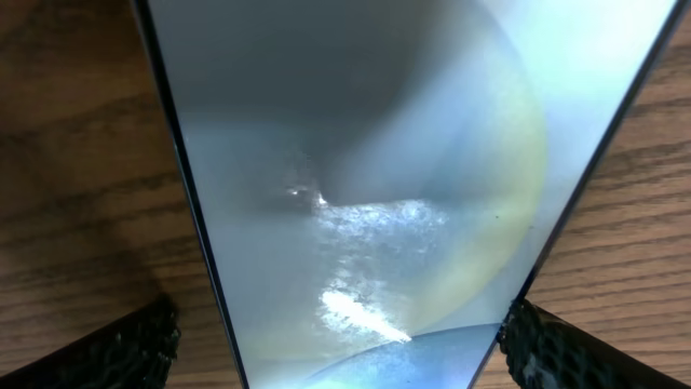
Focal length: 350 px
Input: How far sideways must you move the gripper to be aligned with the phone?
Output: Right: 9 mm.
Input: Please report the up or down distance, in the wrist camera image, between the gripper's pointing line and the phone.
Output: Up: 57 mm.
